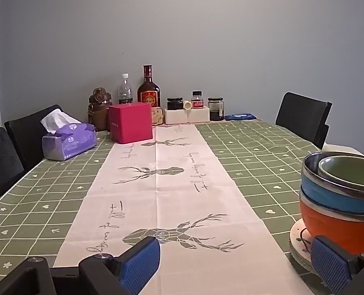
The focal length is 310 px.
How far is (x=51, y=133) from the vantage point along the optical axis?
2.803ft

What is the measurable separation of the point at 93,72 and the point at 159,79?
0.308 m

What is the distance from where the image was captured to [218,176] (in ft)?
2.111

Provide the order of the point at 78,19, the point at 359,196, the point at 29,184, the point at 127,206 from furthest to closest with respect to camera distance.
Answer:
the point at 78,19 > the point at 29,184 > the point at 127,206 > the point at 359,196

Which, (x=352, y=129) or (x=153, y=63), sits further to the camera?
(x=352, y=129)

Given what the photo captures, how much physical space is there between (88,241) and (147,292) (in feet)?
0.492

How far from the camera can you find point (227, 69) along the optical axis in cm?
135.1

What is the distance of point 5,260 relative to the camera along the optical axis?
35.8cm

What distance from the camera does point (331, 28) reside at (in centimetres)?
131.9

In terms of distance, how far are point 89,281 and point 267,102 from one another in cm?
140.8

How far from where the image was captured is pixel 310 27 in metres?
1.317

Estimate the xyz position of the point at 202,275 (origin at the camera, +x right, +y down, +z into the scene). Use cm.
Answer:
(2.0, 14.5, 32.3)

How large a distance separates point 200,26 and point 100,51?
0.465 m

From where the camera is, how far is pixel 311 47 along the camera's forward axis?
4.402 ft

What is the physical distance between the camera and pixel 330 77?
1382mm

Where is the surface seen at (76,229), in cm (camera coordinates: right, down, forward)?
(-16.9, 12.5, 44.7)

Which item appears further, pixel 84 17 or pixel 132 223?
pixel 84 17

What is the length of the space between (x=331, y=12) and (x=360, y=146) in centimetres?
75.9

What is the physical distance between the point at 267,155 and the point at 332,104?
882 millimetres

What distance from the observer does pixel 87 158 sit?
0.841 meters

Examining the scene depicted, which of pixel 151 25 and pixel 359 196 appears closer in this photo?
pixel 359 196

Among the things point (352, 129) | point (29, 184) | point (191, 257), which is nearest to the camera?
point (191, 257)

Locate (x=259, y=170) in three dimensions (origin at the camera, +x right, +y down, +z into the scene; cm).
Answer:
(17.5, 5.1, 67.0)
